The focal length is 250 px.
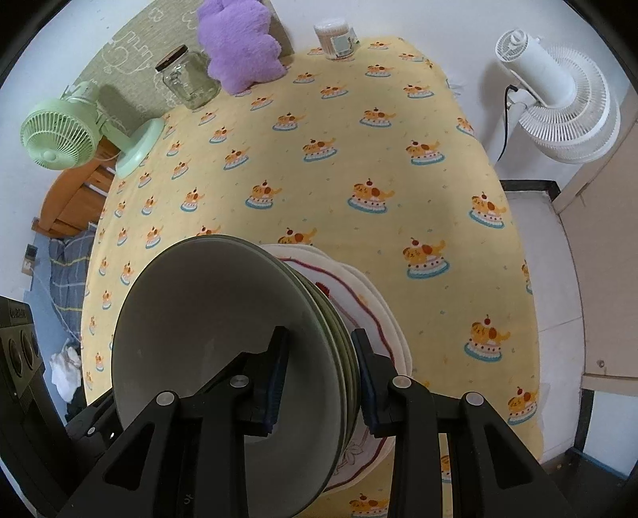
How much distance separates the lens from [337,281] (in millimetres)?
153

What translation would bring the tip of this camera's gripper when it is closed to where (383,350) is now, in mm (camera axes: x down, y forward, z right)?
(9, 4, 37)

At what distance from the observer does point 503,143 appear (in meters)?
0.393

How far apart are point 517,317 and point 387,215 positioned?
0.498 feet

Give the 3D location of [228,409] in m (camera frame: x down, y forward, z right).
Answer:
(0.042, 0.063, -0.027)

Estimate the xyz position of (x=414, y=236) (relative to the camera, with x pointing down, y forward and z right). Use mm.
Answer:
(-32, 201, 84)

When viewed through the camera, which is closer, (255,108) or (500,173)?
(255,108)

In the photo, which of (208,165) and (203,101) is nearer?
(208,165)

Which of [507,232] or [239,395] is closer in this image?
[239,395]

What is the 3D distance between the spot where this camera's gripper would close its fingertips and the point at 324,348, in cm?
6.2

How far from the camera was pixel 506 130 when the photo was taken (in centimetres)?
34.4

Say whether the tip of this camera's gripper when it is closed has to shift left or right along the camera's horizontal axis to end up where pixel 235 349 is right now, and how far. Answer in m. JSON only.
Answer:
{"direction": "left", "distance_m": 0.048}

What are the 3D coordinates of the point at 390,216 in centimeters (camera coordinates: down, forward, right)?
(-5.1, 21.1, 6.6)

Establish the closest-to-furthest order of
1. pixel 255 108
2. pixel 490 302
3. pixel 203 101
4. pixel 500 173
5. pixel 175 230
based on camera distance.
pixel 490 302 < pixel 175 230 < pixel 255 108 < pixel 203 101 < pixel 500 173

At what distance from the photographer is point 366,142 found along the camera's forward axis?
239 mm

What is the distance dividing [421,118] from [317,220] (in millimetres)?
181

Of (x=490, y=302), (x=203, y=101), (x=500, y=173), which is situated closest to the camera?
(x=490, y=302)

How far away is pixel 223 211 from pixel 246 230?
49mm

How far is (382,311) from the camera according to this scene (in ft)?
0.480

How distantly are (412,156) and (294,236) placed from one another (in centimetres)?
14.8

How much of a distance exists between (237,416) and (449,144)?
0.953ft

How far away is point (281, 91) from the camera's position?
308mm

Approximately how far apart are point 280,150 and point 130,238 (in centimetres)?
29.2

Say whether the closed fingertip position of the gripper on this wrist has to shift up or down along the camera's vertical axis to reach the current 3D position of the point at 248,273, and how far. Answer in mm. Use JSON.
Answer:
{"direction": "up", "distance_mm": 36}

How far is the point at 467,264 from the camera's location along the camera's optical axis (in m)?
0.181

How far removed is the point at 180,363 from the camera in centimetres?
12.7

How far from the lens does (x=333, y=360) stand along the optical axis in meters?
0.068
